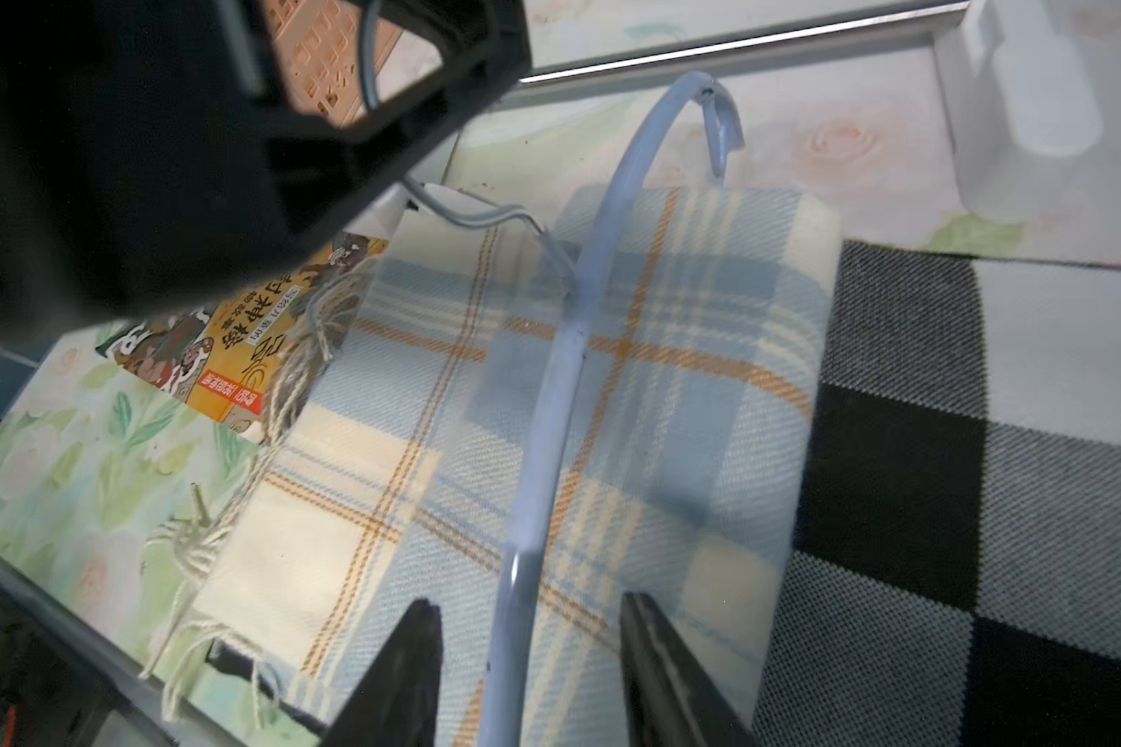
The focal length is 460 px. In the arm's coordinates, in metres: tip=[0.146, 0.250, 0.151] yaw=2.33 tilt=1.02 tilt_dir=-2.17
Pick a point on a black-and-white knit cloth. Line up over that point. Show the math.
Black-and-white knit cloth: pixel (975, 602)
Going straight down, the gripper lands at: (599, 625)
Offset right in the picture ≈ 0.136 m
Offset up in the picture ≈ 0.009 m
Picture right, in the arm's axes = (cos(yaw), sin(yaw)) = (cos(2.33), sin(2.33)) = (-0.688, 0.725)
Picture up, in the arm's axes = (-sin(yaw), cos(yaw)) = (-0.725, -0.688)
Move = offset right × picture right + offset up × picture up = 0.136 × (-0.688, 0.725) + 0.009 × (-0.725, -0.688) = (-0.100, 0.092) m
New position = tip + move = (0.146, 0.250) + (-0.100, 0.092) = (0.046, 0.342) m
Distance to move = √((-0.100)² + 0.092²) = 0.136 m
Lined up to begin with (within 0.02 m)? 0.136 ≥ 0.02, so no
